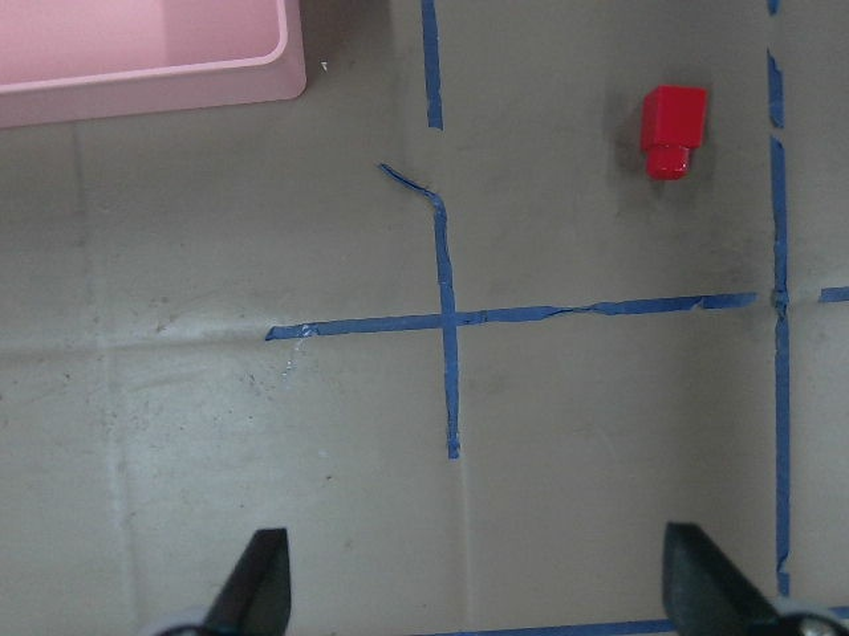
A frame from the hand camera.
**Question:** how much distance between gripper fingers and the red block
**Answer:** 0.339 metres

